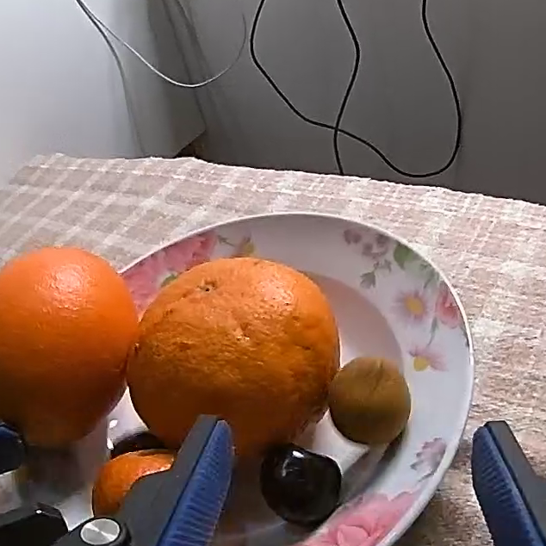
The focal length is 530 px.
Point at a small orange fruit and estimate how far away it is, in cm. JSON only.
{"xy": [116, 475], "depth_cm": 13.6}
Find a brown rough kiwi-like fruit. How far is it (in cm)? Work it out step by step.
Position in the image: (369, 398)
Edges: (370, 357), (370, 444)
Apparent span = 444 - 357 = 87 px
Real span ≈ 2.6 cm
Depth = focal length * real span / apparent span = 530 * 2.6 / 87 = 15.8 cm
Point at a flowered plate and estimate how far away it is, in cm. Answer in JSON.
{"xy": [393, 305], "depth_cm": 20.2}
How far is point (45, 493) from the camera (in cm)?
15.9
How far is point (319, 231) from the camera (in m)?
0.232
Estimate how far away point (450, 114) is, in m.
0.552
